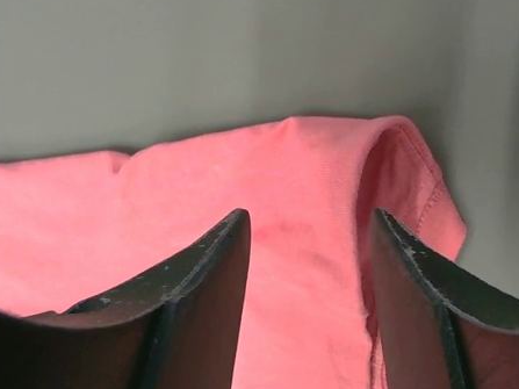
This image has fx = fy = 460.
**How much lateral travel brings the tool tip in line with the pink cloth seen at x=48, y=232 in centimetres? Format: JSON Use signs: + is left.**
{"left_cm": 17.0}

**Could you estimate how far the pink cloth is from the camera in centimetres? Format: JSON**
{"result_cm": 28.8}

